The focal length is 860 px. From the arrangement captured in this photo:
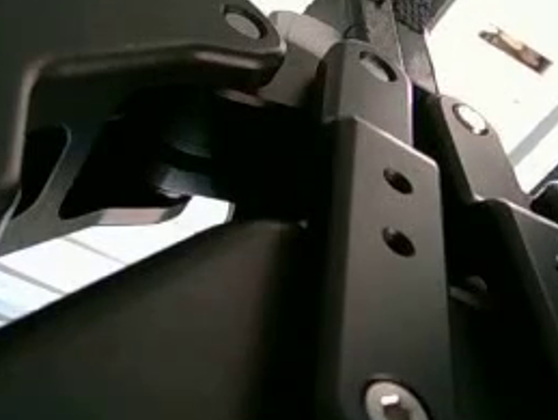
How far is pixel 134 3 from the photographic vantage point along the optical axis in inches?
4.25

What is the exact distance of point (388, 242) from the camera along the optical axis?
0.093m

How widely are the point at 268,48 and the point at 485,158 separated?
0.120 feet

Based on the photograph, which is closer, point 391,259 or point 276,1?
point 391,259

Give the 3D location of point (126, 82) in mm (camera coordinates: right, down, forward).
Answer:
(-18, -15, 102)

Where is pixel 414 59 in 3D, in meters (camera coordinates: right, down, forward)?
(0.023, -0.025, 0.145)

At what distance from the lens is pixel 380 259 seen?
87 mm

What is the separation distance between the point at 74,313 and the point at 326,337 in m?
0.022

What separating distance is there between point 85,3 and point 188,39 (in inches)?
0.53

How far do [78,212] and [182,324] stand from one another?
43mm

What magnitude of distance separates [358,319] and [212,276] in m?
0.016

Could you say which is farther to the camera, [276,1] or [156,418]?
[276,1]

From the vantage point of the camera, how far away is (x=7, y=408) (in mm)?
64

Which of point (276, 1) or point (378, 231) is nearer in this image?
point (378, 231)

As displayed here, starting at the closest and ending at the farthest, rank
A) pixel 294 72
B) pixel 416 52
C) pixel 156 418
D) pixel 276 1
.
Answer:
pixel 156 418
pixel 294 72
pixel 416 52
pixel 276 1

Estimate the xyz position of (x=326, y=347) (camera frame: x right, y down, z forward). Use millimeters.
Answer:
(4, 12, 75)

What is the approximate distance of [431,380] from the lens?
7.7 cm

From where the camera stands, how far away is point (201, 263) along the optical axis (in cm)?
8.6

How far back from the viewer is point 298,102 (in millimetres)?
119

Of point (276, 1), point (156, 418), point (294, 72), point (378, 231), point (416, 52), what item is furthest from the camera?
point (276, 1)

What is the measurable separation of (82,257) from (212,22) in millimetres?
344

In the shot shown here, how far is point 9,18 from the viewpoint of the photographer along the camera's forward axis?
9.4 cm

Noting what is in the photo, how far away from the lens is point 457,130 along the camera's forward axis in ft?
0.424
